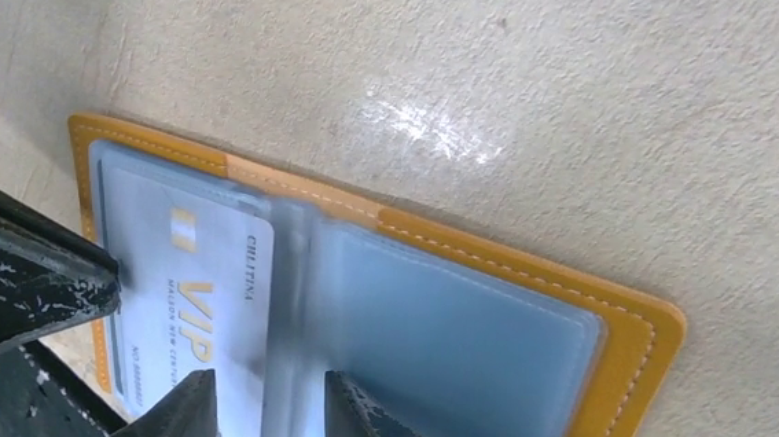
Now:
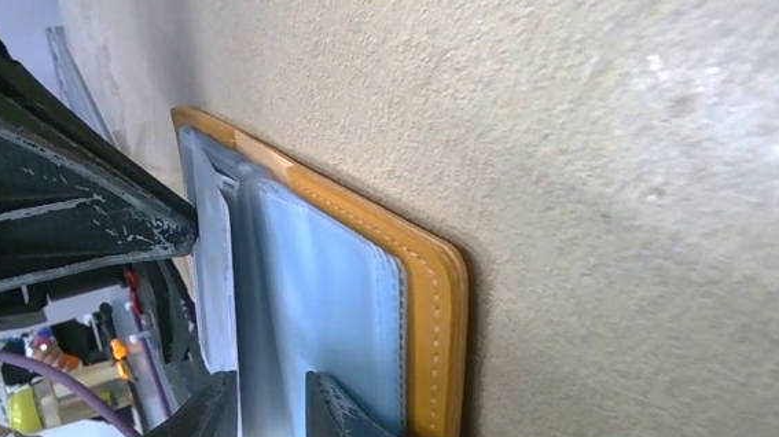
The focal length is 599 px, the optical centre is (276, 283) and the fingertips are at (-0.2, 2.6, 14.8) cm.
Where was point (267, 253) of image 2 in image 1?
[312, 292]
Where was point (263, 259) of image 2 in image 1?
[306, 297]
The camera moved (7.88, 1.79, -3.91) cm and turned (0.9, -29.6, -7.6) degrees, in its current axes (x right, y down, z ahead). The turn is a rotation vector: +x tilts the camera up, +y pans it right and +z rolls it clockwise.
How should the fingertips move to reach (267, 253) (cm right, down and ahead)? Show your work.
In image 1: (312, 292)
Lens distortion: small
With the camera's turn undone = (312, 292) rotated by (-0.9, 29.6, 7.6) degrees = (662, 333)
Disparity in x = 662 − 267 = 395 px
Pixels from centre = 662 − 276 = 386 px
Depth = (focal length × move right − pixels from centre × move ahead) / disparity = (599 × 7.88 − 386 × (-3.91)) / 395 = (4720.12 − (-1509.26)) / 395 = 6229.38 / 395 = 15.8 cm
Right of the camera = (x − centre x) × depth / focal length = (267 − 276) × 15.8 / 599 = -0.2 cm
Down from the camera = (y − centre y) × depth / focal length = (253 − 283) × 15.8 / 599 = -0.8 cm
From the fingertips = (right, down, depth) − fingertips = (-0.2, -0.8, 15.8) − (-0.2, 2.6, 14.8) = (0.0, -3.4, 1.0) cm
Between the fingers? no
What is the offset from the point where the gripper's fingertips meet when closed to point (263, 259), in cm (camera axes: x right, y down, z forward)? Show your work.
In image 1: (306, 297)
Lens distortion: small
With the camera's turn undone = (306, 297) rotated by (-0.9, 29.6, 7.6) degrees = (653, 338)
Disparity in x = 653 − 263 = 390 px
Pixels from centre = 653 − 276 = 377 px
Depth = (focal length × move right − pixels from centre × move ahead) / disparity = (599 × 7.88 − 377 × (-3.91)) / 390 = (4720.12 − (-1474.07)) / 390 = 6194.19 / 390 = 15.9 cm
Right of the camera = (x − centre x) × depth / focal length = (263 − 276) × 15.9 / 599 = -0.3 cm
Down from the camera = (y − centre y) × depth / focal length = (259 − 283) × 15.9 / 599 = -0.6 cm
From the fingertips = (right, down, depth) − fingertips = (-0.3, -0.6, 15.9) − (-0.2, 2.6, 14.8) = (-0.1, -3.2, 1.1) cm
Between the fingers? no
